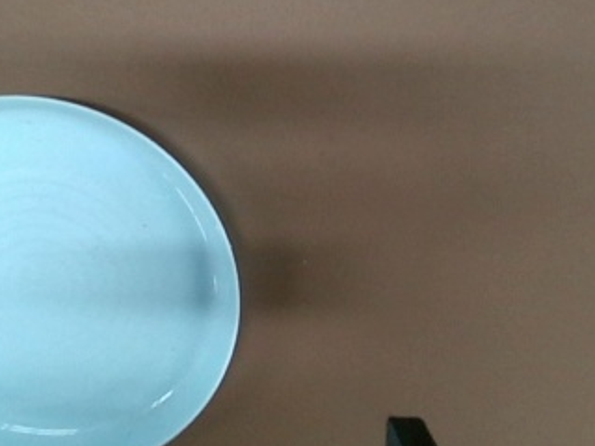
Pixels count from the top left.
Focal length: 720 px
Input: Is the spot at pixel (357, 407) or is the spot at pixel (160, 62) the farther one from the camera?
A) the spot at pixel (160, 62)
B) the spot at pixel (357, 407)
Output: B) the spot at pixel (357, 407)
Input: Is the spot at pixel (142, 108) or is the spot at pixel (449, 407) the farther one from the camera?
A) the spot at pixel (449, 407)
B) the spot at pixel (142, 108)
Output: A) the spot at pixel (449, 407)
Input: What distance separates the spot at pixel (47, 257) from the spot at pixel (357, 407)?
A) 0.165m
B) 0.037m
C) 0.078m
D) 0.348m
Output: A) 0.165m
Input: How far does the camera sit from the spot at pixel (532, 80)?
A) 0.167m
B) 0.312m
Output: B) 0.312m
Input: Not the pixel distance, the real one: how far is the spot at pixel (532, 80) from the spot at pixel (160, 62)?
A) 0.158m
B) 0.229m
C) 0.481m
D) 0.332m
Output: A) 0.158m
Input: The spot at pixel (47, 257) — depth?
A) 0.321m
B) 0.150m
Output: A) 0.321m
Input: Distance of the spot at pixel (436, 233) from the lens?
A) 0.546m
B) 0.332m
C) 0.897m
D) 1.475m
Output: B) 0.332m
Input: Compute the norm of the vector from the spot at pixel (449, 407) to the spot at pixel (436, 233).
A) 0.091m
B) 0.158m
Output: A) 0.091m
